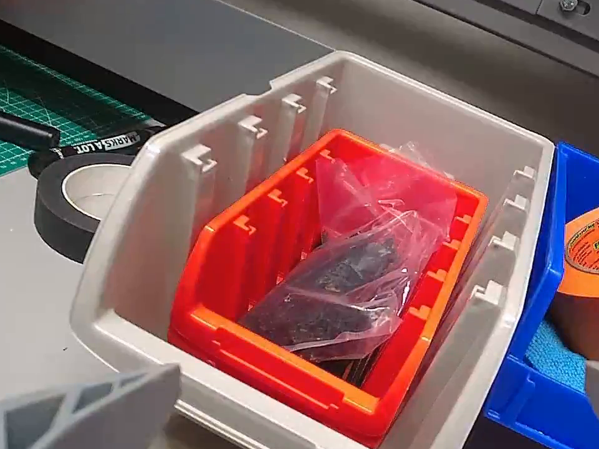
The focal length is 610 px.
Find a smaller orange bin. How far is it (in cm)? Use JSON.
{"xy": [242, 254], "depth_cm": 25.7}
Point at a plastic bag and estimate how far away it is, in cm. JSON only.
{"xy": [386, 211], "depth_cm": 34.5}
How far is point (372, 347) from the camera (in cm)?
25.9
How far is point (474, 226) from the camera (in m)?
0.324
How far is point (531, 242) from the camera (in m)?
0.250
